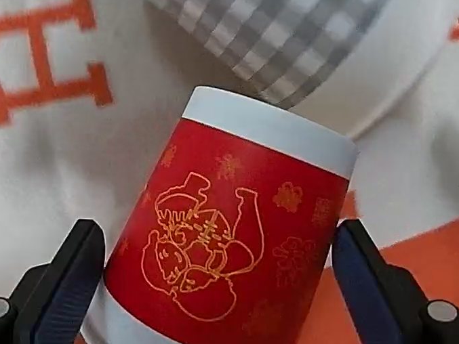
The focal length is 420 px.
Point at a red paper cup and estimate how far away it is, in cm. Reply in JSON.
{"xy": [201, 303], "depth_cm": 9.0}
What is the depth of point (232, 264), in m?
0.092
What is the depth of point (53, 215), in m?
0.158
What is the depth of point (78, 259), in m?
0.094
